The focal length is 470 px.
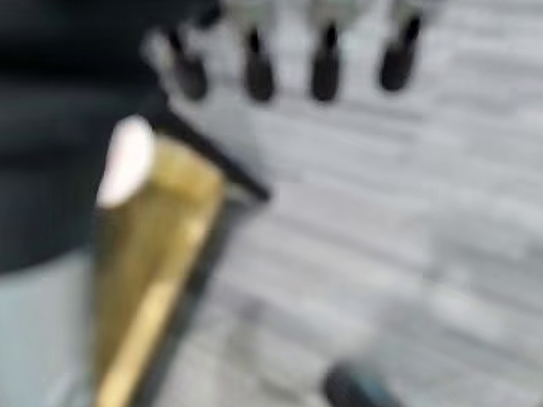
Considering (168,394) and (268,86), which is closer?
(268,86)

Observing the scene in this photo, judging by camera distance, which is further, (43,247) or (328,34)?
(328,34)

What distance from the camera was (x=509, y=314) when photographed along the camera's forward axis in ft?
1.871

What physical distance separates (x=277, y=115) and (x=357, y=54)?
17.6 cm

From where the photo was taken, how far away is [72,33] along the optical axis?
0.244ft

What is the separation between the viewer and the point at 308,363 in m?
0.645

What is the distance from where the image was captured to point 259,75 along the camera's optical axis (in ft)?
0.641

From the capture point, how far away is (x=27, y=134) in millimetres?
86

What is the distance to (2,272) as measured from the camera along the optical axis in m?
0.120

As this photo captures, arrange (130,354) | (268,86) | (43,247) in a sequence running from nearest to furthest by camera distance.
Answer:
(43,247)
(268,86)
(130,354)

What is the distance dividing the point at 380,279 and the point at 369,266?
0.024 m

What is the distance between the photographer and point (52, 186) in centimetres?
10.2

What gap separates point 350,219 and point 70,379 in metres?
0.556

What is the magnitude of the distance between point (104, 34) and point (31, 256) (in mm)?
65

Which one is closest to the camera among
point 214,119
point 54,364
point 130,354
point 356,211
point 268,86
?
point 54,364

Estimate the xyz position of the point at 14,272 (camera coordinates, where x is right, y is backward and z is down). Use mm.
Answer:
(-63, -122, 17)

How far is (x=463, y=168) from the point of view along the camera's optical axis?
65.4 cm

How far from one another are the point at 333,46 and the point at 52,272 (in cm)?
12.1

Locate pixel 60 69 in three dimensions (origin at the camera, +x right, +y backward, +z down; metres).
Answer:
(-0.035, -0.080, -0.023)

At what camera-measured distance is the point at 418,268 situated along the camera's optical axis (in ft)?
2.072

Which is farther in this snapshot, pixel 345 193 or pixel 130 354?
pixel 345 193

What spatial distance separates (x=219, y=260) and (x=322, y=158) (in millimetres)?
231

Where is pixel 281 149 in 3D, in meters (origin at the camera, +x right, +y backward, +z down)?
(0.018, -0.785, -0.092)
